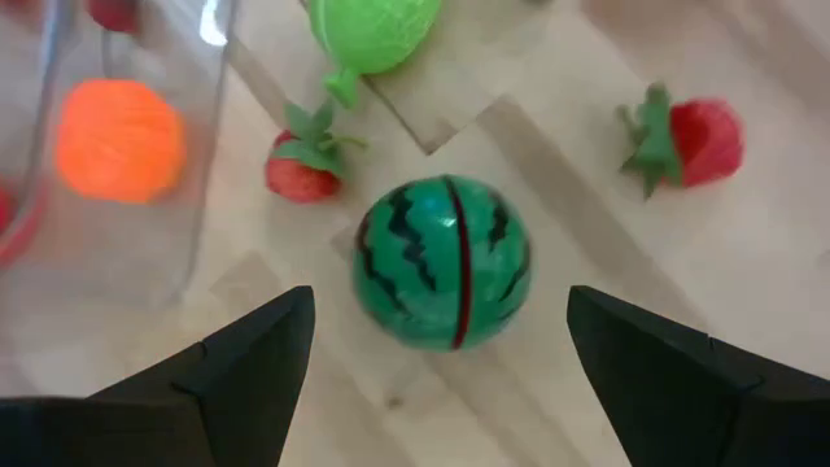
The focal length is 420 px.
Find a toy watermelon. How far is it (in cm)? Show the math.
Position in the image: (442, 241)
Edge pixels: (353, 262), (531, 262)
Apparent size = 531 − 353 = 178 px
Actual size ≈ 5.7 cm
Distance from the camera = focal length × actual size / apparent size = 420 × 5.7 / 178 = 13.4 cm
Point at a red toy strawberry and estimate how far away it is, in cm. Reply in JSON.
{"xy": [687, 135], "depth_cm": 14.7}
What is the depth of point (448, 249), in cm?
12.4
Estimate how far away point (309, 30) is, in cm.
19.4
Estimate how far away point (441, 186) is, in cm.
13.5
